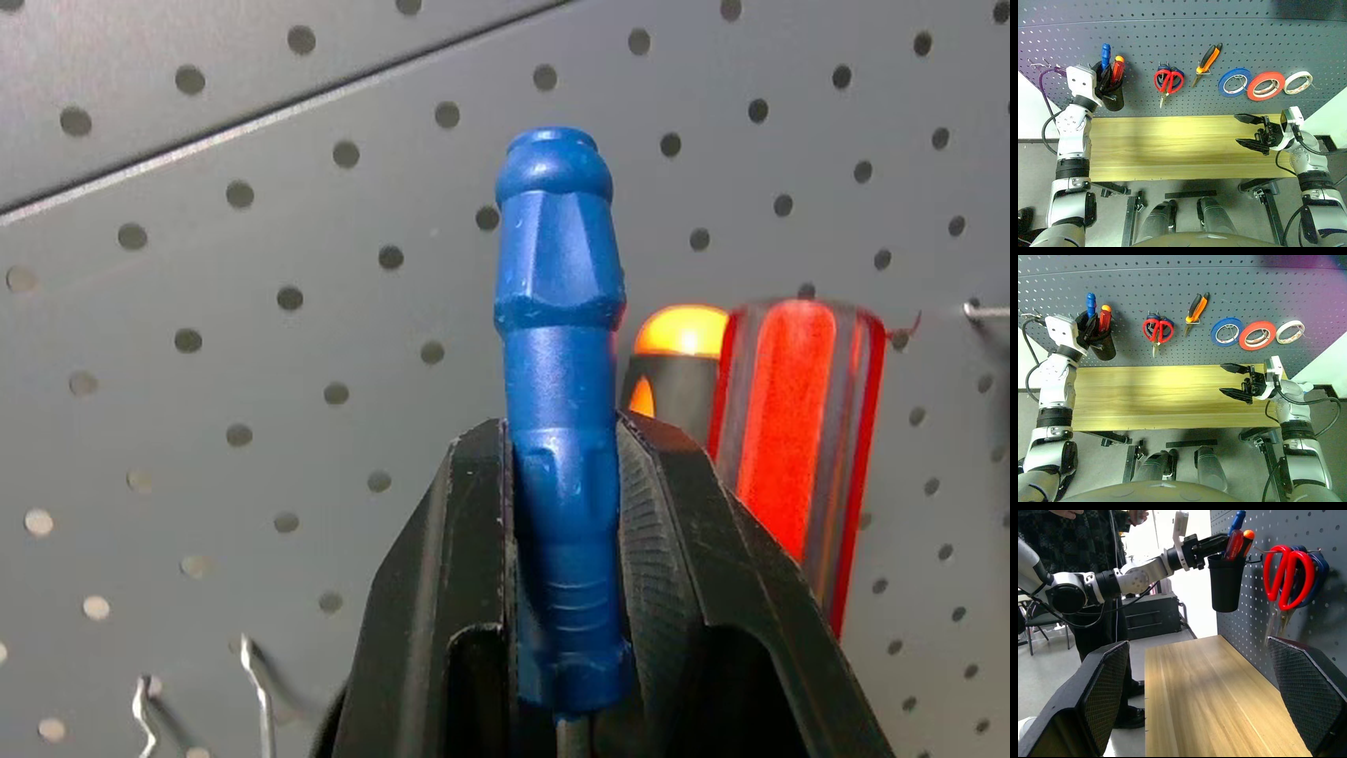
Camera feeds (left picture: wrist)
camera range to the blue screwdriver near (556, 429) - 9.0 cm
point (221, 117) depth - 15.5 cm
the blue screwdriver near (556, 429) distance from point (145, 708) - 17.6 cm
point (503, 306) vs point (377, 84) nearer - point (503, 306)
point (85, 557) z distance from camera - 17.4 cm
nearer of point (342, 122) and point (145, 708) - point (342, 122)
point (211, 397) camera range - 17.0 cm
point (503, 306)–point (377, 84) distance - 9.7 cm
